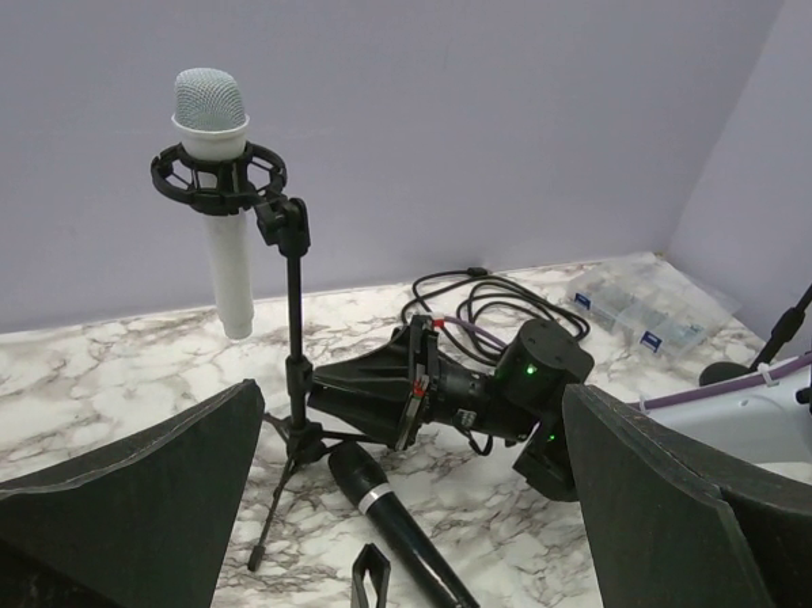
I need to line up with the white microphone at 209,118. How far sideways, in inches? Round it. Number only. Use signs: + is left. +6
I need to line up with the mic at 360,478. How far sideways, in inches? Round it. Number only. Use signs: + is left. +3
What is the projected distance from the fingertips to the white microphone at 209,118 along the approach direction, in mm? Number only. 249
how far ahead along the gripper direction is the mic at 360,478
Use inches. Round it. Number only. 5
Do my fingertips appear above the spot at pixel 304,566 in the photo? yes
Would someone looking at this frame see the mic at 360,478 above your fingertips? no
